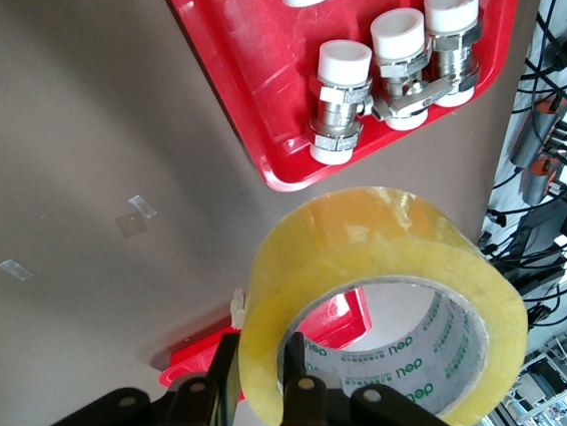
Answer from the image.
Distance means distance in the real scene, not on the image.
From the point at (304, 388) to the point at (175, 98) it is 0.26 meters.
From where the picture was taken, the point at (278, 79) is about 0.33 meters away.
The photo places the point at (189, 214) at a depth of 0.41 meters.
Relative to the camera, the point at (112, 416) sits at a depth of 0.10 meters.
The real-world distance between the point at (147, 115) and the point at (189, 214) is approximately 0.12 meters.
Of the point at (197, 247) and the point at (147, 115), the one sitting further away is the point at (197, 247).
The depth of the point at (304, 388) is 0.12 meters.
